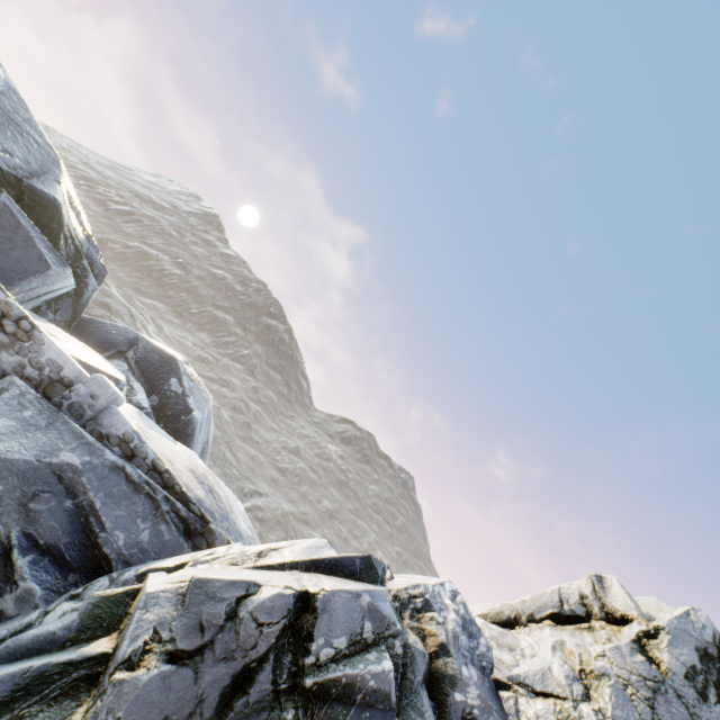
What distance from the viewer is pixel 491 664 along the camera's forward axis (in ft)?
15.9

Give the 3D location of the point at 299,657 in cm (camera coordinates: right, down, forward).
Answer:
(-66, 326, 394)

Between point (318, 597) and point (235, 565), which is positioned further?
point (235, 565)

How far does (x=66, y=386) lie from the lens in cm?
740

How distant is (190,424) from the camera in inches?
635

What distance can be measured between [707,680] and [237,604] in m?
5.74

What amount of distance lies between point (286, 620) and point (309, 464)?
216 feet

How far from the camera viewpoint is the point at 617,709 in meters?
3.98

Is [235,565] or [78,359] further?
[78,359]

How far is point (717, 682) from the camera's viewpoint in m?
4.47

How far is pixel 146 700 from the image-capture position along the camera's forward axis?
3234mm

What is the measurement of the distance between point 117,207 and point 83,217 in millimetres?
77630

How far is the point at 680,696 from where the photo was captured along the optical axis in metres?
4.21

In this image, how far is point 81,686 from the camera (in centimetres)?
371

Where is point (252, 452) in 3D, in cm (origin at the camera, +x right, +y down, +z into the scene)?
(-1466, 1267, 4912)

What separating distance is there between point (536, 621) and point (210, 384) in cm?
5606

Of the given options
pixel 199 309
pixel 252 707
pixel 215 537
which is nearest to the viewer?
pixel 252 707

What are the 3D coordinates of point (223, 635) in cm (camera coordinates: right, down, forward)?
(-141, 285, 373)

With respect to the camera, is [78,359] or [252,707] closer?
[252,707]

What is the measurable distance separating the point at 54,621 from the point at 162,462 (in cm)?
335

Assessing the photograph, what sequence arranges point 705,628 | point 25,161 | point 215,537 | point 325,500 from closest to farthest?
1. point 705,628
2. point 215,537
3. point 25,161
4. point 325,500

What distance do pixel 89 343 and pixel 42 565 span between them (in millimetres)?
13732

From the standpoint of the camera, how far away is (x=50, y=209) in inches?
493
